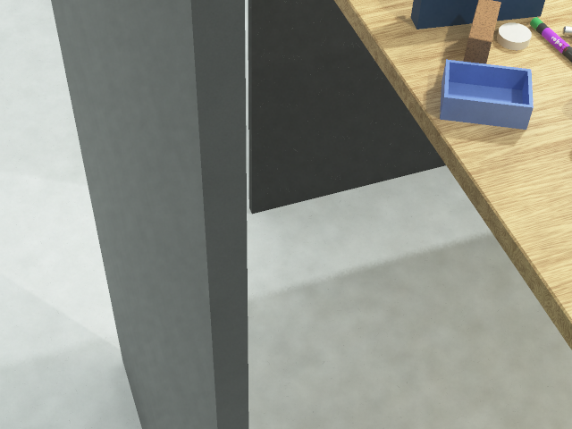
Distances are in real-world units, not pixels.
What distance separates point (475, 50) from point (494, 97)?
5.9 cm
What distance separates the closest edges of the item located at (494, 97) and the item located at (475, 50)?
1.4 cm
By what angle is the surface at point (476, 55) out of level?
90°
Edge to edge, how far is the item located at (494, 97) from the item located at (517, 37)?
7.7 cm
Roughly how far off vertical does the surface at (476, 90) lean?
90°
